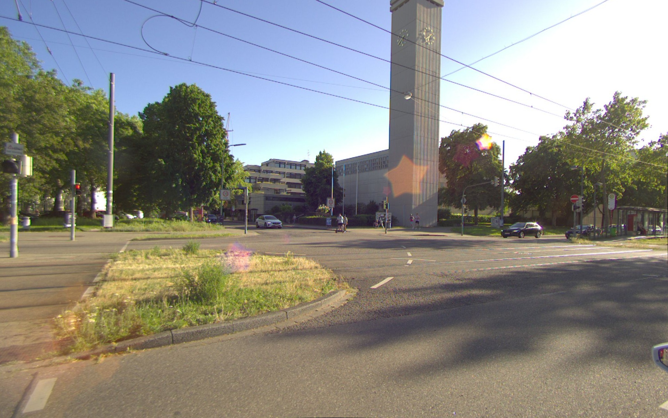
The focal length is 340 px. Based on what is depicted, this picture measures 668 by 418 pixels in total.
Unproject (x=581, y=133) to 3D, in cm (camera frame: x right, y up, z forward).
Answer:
(2085, 635, 2910)

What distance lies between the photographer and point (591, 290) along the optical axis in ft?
21.9

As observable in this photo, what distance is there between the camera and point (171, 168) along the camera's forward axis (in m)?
38.2

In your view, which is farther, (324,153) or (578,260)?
(324,153)

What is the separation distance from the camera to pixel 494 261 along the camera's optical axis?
10.7 m

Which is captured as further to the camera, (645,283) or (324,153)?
(324,153)

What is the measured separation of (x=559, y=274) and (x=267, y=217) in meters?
32.8

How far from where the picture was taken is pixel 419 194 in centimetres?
4717

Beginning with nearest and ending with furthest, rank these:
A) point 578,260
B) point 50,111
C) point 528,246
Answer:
1. point 578,260
2. point 528,246
3. point 50,111

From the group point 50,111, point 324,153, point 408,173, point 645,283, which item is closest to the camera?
point 645,283

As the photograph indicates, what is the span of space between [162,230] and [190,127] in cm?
2044

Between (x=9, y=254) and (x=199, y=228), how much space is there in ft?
56.3

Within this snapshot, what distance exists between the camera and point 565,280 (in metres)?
7.71

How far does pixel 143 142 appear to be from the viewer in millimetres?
42705

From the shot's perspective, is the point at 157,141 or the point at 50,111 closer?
the point at 50,111

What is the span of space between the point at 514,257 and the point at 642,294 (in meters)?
5.12

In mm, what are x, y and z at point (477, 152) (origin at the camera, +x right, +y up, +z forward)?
(23200, 9345, 56481)

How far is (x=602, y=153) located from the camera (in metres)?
29.0

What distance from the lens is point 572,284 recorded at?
7.24 m

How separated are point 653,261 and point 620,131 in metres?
26.6

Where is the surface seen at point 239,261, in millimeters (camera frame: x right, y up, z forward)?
(-2481, -1227, 8804)

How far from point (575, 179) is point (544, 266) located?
4767 centimetres

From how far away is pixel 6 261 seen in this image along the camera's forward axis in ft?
27.0
